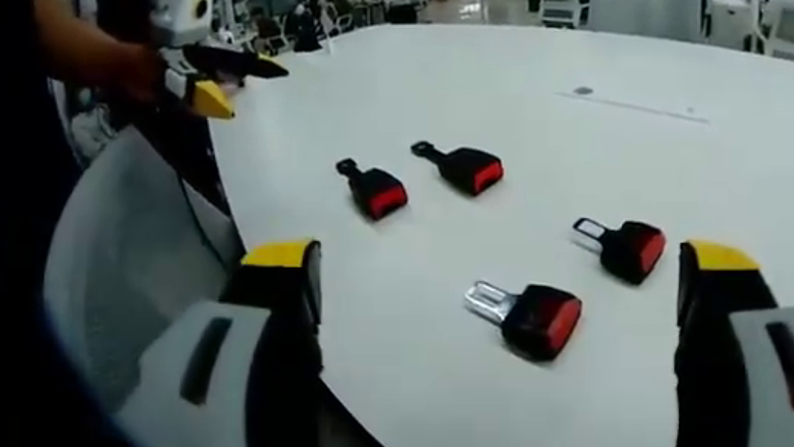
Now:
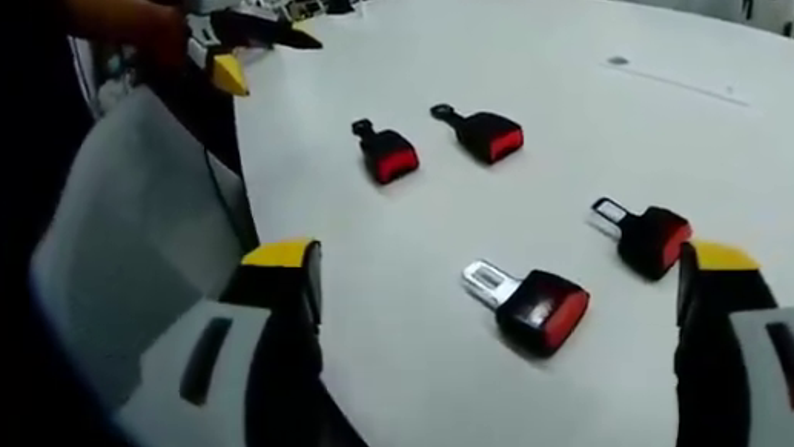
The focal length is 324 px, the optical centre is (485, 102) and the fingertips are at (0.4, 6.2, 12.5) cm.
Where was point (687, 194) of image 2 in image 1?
[658, 208]
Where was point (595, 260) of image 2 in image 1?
[581, 272]
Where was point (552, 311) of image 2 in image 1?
[551, 317]
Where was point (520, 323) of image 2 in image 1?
[524, 331]
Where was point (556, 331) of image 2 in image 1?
[557, 335]
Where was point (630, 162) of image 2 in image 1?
[602, 184]
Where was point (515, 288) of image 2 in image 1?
[514, 302]
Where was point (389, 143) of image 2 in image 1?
[377, 181]
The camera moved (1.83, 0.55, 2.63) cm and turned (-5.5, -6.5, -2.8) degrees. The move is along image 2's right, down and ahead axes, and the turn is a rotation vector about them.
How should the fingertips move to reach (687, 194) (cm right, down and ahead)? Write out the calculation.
In image 1: (658, 208)
Lens distortion: too large to triangulate
Estimated depth ≈ 26.3 cm
Right of the camera ≈ 19.6 cm
Down from the camera ≈ 9.0 cm
Offset = (right, down, depth) - fingertips = (19.6, 9.0, 26.3) - (0.4, 6.2, 12.5) = (19.2, 2.8, 13.8) cm
Between the fingers? no
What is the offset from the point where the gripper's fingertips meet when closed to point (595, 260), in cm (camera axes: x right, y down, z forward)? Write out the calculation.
In image 1: (581, 272)
Lens distortion: too large to triangulate
Estimated depth ≈ 22.0 cm
Right of the camera ≈ 8.5 cm
Down from the camera ≈ 12.2 cm
Offset = (right, down, depth) - fingertips = (8.5, 12.2, 22.0) - (0.4, 6.2, 12.5) = (8.1, 6.0, 9.5) cm
Between the fingers? no
